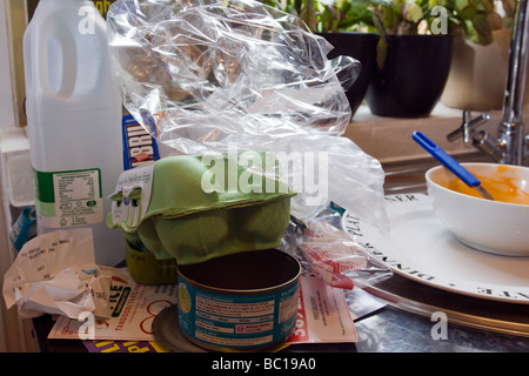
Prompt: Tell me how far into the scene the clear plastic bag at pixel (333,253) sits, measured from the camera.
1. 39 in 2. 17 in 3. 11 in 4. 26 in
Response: 4. 26 in

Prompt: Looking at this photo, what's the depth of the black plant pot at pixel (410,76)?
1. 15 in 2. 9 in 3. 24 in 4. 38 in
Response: 4. 38 in

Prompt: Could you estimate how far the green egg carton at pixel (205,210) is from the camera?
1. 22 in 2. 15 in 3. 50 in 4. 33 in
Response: 1. 22 in

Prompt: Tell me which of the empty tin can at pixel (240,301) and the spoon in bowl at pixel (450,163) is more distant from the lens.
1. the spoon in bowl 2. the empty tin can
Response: 1. the spoon in bowl

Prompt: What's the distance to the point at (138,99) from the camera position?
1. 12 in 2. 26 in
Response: 2. 26 in

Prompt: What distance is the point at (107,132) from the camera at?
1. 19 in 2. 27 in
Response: 2. 27 in

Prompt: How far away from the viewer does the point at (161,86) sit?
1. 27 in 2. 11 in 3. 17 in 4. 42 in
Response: 1. 27 in

